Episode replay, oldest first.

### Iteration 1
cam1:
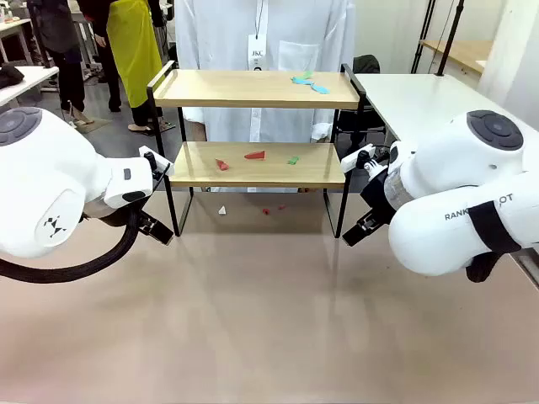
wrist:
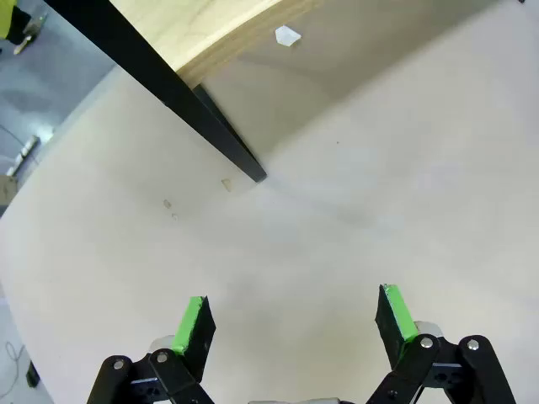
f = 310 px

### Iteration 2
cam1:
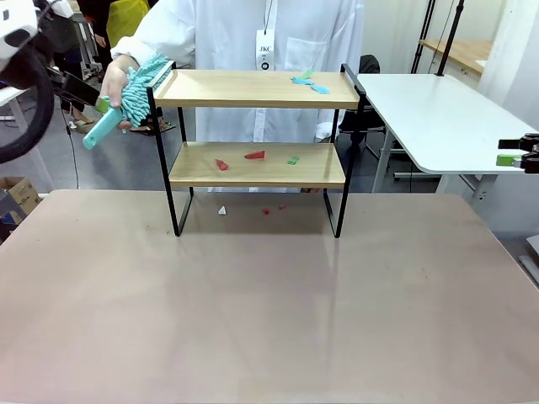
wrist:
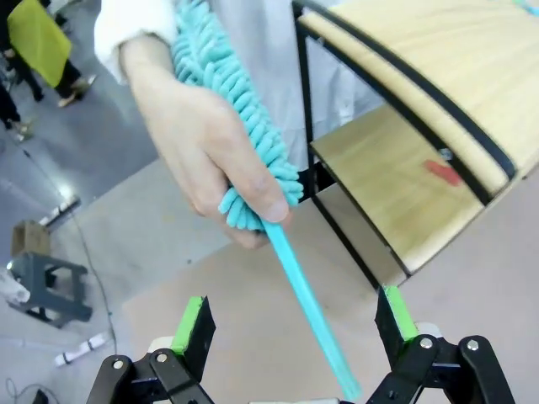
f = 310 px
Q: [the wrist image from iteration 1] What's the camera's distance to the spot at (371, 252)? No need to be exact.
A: Approximately 231 millimeters

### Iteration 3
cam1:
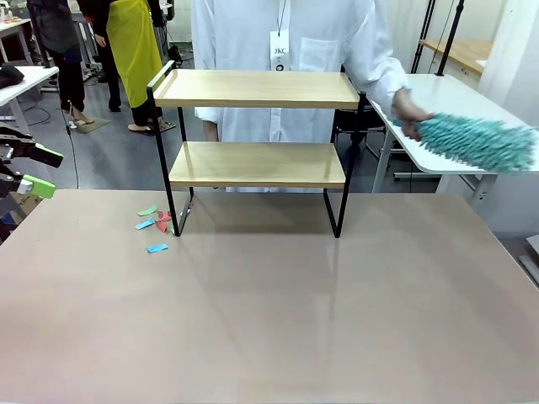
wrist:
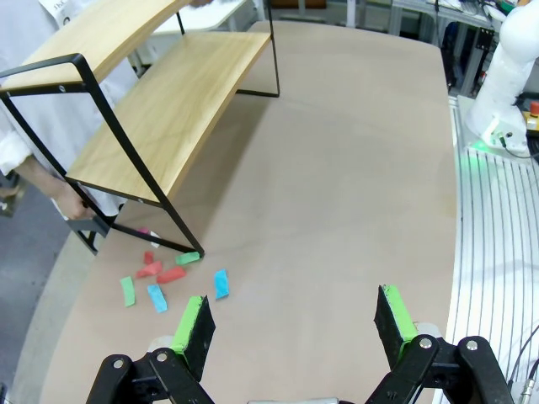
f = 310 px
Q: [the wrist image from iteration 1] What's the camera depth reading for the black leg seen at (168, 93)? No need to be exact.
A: Approximately 104 millimeters
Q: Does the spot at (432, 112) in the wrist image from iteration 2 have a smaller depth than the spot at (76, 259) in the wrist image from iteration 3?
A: Yes
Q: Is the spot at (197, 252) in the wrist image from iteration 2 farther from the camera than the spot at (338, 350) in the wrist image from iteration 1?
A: Yes
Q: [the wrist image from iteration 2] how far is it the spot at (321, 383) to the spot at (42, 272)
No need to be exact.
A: Approximately 1423 millimeters
